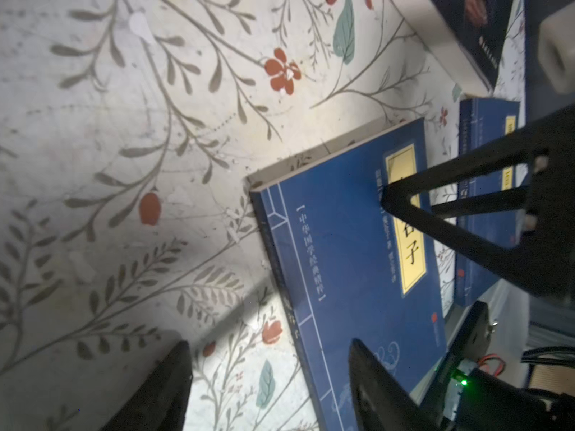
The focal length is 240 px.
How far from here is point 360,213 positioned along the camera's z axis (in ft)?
0.445

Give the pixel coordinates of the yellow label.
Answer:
(405,228)

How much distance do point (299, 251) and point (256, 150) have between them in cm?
4.7

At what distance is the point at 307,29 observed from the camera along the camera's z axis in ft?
0.378

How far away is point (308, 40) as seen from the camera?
0.116m

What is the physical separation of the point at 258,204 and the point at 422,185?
8.4cm

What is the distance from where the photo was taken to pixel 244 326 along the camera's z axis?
11.0 cm

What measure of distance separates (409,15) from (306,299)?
175 mm

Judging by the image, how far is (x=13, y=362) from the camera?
0.062 m

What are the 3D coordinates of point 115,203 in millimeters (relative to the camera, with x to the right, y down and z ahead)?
(-56, -4, 74)

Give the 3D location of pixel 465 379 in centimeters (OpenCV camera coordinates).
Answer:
(17.1, 14.9, 25.1)

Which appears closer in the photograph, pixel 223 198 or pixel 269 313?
pixel 223 198

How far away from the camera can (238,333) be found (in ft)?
0.354

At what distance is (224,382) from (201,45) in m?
0.130

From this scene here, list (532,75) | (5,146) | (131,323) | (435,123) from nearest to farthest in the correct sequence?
(5,146) < (131,323) < (435,123) < (532,75)

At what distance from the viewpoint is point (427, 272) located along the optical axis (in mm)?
189

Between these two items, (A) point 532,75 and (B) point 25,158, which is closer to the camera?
(B) point 25,158

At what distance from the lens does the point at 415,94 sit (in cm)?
17.9
